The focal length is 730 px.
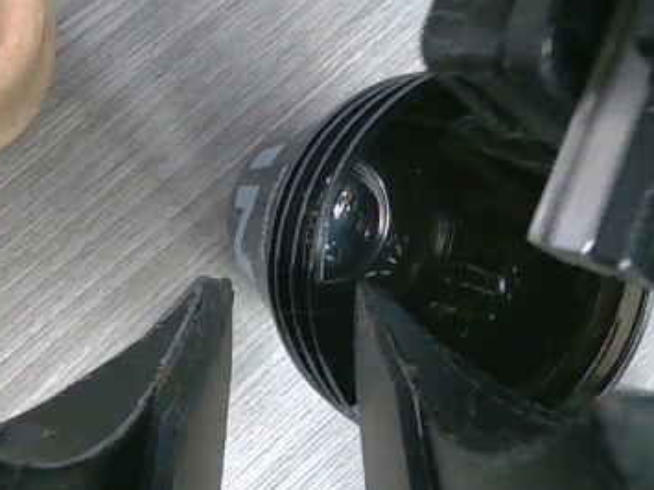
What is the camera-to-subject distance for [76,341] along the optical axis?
249mm

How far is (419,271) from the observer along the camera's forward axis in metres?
0.20

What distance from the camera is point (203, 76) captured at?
9.88 inches

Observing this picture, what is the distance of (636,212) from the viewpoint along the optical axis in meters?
0.06

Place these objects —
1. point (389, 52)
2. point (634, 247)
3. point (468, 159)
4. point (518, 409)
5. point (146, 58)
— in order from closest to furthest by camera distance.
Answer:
point (634, 247)
point (518, 409)
point (468, 159)
point (146, 58)
point (389, 52)

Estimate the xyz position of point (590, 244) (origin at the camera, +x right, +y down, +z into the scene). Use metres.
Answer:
(0.024, 0.000, 0.066)

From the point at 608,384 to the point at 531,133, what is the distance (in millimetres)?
114

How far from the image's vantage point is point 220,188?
0.26 meters

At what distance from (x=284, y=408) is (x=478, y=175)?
125mm

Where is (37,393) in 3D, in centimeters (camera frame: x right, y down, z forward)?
(-9.9, 5.1, 24.8)

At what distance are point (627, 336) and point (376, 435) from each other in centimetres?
9.6

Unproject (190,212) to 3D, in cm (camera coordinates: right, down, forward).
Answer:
(-4.8, -1.2, 25.5)

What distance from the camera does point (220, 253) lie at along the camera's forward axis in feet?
0.85

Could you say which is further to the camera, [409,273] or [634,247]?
[409,273]

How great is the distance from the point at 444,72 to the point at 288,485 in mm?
225

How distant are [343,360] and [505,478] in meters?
0.12

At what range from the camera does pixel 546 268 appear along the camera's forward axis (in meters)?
0.19

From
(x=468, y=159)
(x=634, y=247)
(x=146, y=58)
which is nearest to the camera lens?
(x=634, y=247)

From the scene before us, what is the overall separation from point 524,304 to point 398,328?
0.09 m

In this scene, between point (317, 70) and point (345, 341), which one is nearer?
point (345, 341)

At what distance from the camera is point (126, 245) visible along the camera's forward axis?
250 mm

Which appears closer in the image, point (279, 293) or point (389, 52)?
point (279, 293)

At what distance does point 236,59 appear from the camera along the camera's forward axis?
25.3 cm
